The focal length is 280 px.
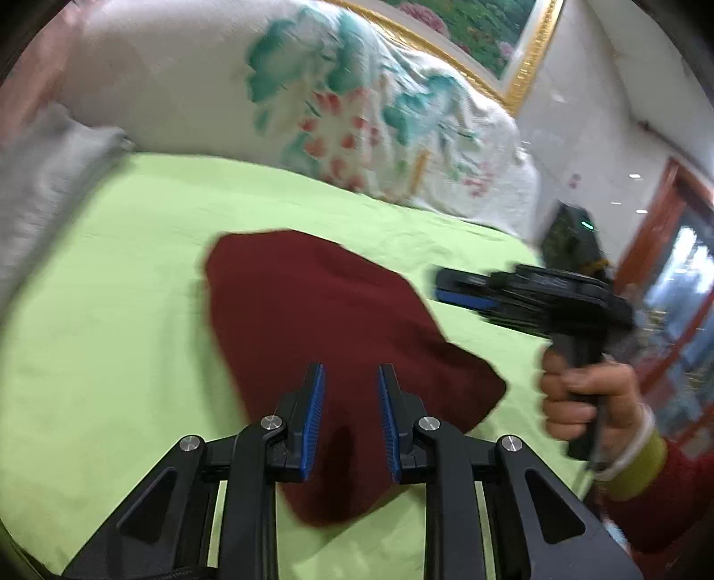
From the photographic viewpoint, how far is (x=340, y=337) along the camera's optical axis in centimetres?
20.7

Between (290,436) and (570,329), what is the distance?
0.21m

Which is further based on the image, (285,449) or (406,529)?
(406,529)

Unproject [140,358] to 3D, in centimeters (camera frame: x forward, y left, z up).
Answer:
(17.6, 17.3, -5.0)

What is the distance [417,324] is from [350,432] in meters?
0.14

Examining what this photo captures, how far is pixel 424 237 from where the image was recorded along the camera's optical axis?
0.54 m

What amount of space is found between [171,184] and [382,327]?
368 millimetres

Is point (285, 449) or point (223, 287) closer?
point (285, 449)

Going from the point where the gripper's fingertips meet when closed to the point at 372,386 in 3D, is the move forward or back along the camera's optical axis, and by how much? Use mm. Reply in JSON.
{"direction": "forward", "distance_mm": 53}

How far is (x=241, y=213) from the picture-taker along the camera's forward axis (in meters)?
0.36

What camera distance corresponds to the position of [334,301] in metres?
0.24

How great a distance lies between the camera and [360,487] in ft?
0.47

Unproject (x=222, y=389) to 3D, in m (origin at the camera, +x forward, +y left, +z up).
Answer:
(0.197, 0.103, -0.073)

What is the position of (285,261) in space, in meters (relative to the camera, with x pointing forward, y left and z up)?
(0.251, 0.060, 0.035)

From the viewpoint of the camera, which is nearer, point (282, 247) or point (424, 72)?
point (282, 247)

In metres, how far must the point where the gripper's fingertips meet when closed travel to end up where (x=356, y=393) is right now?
0.05

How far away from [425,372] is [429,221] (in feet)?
1.60

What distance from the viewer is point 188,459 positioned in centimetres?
5.7

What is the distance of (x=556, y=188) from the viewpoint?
1.16 metres

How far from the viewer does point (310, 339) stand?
7.66 inches

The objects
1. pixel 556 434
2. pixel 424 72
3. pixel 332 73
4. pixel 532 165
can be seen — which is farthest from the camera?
pixel 532 165

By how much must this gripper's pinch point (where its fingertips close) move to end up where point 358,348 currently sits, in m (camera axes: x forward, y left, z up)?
(0.076, -0.006, -0.003)

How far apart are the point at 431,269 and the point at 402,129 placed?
1.065 ft

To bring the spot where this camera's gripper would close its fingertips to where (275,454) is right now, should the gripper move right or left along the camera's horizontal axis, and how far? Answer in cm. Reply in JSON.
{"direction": "left", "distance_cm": 2.1}

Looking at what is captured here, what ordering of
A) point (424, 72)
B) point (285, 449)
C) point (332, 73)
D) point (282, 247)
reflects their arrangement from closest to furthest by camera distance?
1. point (285, 449)
2. point (282, 247)
3. point (332, 73)
4. point (424, 72)

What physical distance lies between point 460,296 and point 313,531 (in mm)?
209

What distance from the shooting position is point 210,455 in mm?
64
